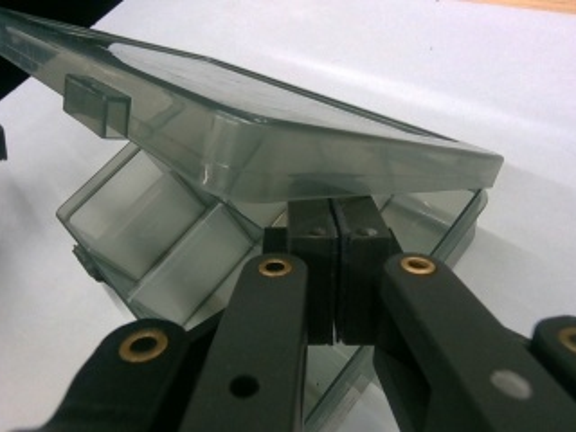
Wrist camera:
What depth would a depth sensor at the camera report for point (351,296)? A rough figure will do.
Around 8 centimeters
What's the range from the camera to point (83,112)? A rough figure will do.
Around 10 centimeters
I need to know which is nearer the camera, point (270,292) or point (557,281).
Point (270,292)
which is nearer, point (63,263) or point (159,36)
Point (63,263)
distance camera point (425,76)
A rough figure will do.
Around 25 centimeters
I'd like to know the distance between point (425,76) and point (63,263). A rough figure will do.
Around 27 centimeters
